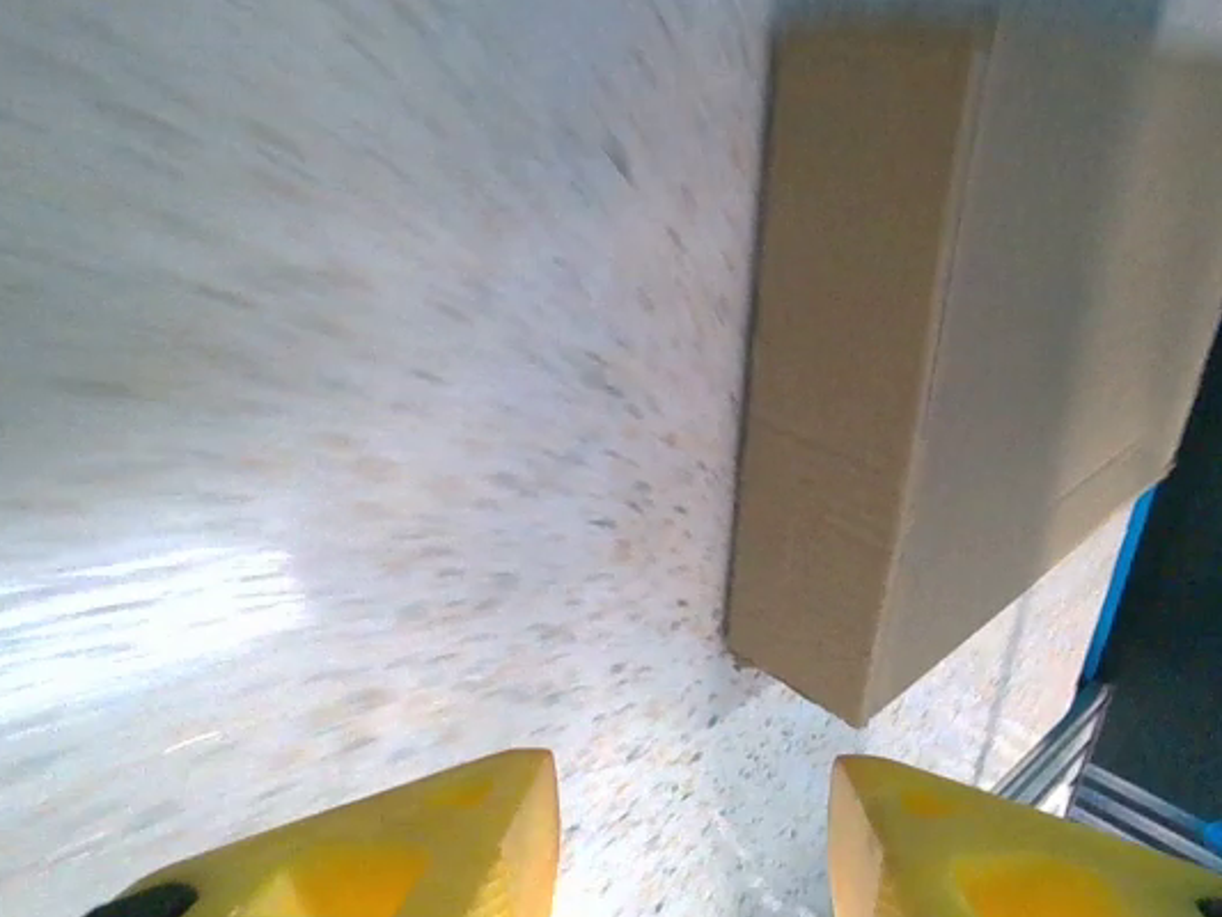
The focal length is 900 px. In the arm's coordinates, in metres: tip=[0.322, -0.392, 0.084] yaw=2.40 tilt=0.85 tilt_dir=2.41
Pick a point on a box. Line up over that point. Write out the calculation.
Box: pixel (1009, 209)
Where the gripper would land: (349, 559)
Error right in the picture ≈ 0.113 m
Error up in the picture ≈ 0.042 m
Picture right, in the arm's axes = (cos(yaw), sin(yaw)) = (cos(2.40), sin(2.40)) = (-0.737, 0.675)
Picture up, in the arm's axes = (-sin(yaw), cos(yaw)) = (-0.675, -0.737)
Move = error right × picture right + error up × picture up = 0.113 × (-0.737, 0.675) + 0.042 × (-0.675, -0.737) = (-0.112, 0.045) m
Goal = tip + move = (0.322, -0.392) + (-0.112, 0.045) = (0.210, -0.347) m
Length of the move = √((-0.112)² + 0.045²) = 0.121 m
Lined up already (within 0.02 m)? 0.121 ≥ 0.02, so no
